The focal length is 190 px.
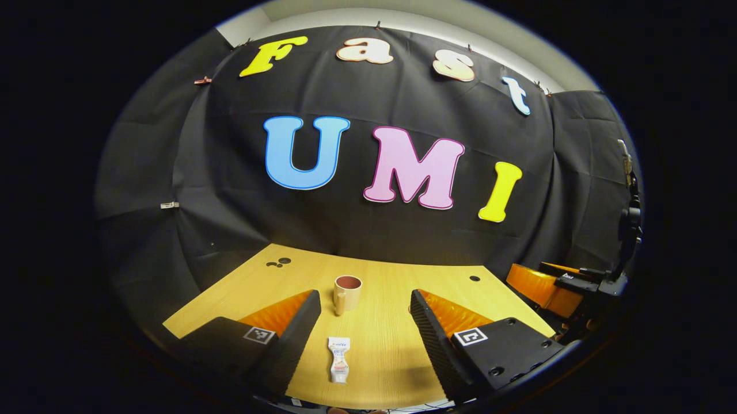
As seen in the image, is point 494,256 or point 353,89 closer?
point 353,89

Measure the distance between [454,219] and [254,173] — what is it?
858mm

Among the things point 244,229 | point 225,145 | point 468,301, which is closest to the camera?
point 468,301

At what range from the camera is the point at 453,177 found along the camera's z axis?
2.128 feet

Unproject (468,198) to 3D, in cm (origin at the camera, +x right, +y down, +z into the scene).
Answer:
(41.1, -6.1, 67.8)

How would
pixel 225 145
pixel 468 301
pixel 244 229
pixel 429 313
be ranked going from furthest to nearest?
pixel 244 229 > pixel 225 145 > pixel 468 301 > pixel 429 313

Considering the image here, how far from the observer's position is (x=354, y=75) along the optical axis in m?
0.510

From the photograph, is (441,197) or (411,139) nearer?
(411,139)

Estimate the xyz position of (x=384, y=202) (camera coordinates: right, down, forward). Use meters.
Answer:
(0.061, -0.041, 0.690)

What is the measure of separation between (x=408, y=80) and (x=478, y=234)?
2.615 ft

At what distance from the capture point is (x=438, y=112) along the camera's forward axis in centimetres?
56.0

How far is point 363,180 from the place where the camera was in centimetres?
66.1

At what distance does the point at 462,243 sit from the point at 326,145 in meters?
0.741

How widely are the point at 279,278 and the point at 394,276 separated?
44.1 cm

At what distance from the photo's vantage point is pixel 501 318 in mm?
397

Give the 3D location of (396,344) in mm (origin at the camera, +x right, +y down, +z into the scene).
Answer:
(72, 382, 350)

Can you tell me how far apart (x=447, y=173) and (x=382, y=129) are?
304mm

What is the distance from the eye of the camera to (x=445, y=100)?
1.771ft

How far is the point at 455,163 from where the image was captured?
0.626 m

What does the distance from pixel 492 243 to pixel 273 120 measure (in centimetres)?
115.1

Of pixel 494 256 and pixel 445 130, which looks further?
pixel 494 256

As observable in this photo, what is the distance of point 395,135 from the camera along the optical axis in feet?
1.962

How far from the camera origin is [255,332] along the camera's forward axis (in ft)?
0.206
